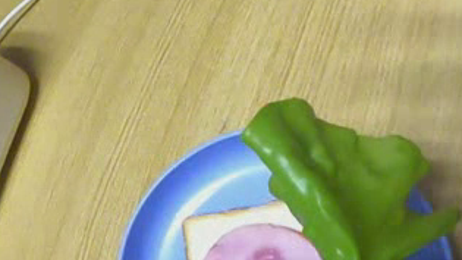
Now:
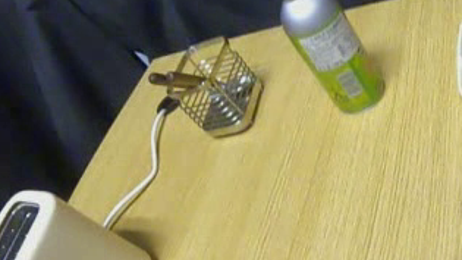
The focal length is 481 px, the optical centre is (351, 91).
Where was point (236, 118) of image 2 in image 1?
out of view
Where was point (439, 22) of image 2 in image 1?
out of view
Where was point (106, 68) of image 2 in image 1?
out of view
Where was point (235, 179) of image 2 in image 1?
out of view
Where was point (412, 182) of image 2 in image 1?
[351, 9]
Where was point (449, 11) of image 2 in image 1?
out of view
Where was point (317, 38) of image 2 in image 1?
out of view
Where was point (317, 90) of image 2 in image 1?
out of view
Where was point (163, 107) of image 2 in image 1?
out of view
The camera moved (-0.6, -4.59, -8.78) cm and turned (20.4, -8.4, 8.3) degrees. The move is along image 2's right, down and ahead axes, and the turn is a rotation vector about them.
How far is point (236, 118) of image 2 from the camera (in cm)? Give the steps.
Match in image 1: out of view, so can't triangulate
Depth ≈ 62.3 cm
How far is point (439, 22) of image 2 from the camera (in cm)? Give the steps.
Match in image 1: out of view, so can't triangulate
Depth ≈ 63.8 cm
